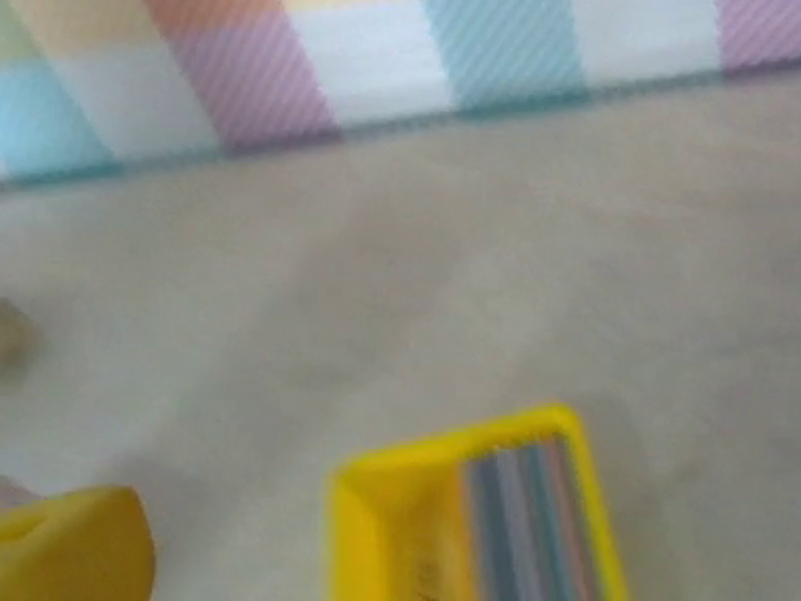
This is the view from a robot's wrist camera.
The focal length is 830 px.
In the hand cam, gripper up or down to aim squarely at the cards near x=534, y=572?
down
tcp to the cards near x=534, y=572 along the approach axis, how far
approximately 12.0 cm
